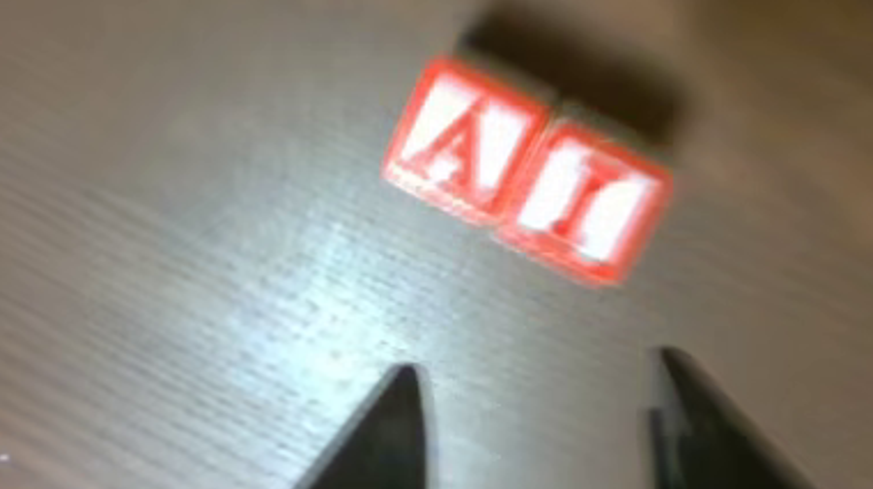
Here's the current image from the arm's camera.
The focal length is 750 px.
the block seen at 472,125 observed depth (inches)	6.5
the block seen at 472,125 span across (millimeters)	28
